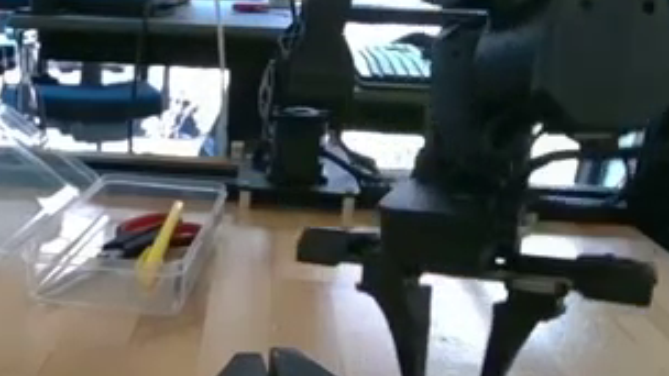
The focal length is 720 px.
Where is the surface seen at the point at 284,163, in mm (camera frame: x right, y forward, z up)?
(-56, 776, 25)

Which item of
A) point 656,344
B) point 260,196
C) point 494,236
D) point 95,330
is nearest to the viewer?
point 494,236

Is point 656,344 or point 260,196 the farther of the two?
point 260,196

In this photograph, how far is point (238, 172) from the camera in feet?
2.738

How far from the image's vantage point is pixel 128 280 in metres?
0.551

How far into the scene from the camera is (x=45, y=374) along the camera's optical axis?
41.5 centimetres

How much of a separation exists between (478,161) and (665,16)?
0.318ft

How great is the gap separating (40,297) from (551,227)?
53.2 centimetres

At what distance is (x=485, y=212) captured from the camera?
35.7cm

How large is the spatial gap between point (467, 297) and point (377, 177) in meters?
0.244

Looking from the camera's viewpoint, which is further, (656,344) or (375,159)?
(375,159)

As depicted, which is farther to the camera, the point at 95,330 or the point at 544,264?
the point at 95,330

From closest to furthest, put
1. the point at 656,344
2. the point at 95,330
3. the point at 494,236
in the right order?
the point at 494,236, the point at 95,330, the point at 656,344

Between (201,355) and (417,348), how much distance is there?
0.477 ft

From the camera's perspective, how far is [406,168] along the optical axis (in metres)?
0.871

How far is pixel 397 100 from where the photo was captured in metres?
1.123

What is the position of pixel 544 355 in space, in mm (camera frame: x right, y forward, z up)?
(144, 524, -119)

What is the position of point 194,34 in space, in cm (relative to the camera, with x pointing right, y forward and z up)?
(-23.0, 117.0, 25.0)

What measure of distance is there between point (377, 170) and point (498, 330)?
0.458 metres

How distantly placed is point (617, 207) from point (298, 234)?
354 millimetres

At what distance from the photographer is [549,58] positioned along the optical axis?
326mm

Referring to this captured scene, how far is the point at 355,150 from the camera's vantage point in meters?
0.876

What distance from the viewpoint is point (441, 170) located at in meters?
0.395
